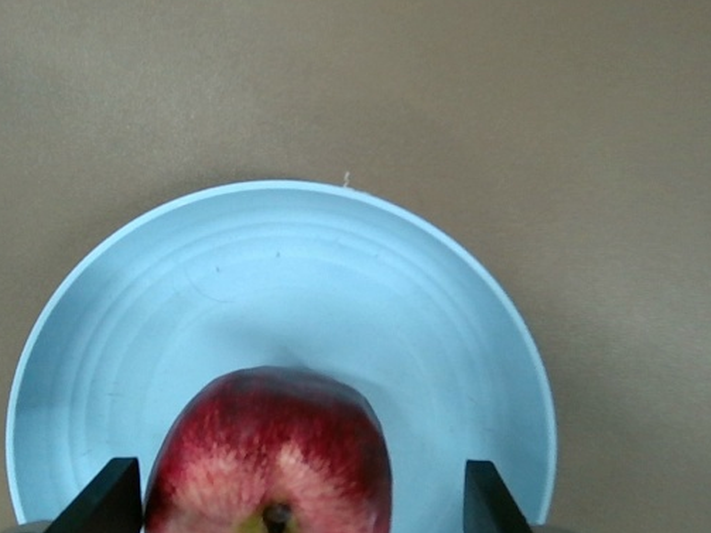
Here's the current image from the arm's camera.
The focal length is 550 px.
Measured from the camera, the blue plate located at x=276, y=279 is 210 mm away.
Looking through the camera, point x=310, y=293 is about 211 mm away.
The actual distance between the apple located at x=269, y=491 and point x=317, y=34 is close to 162 mm.
Point x=354, y=61 and the blue plate located at x=276, y=279 sit about 88 mm from each other.
The 3D distance between point x=445, y=345 and point x=89, y=474 comes to 148 mm.
When point x=157, y=392 and the apple located at x=269, y=491 are compared by distance to the camera, the closer is the apple located at x=269, y=491.
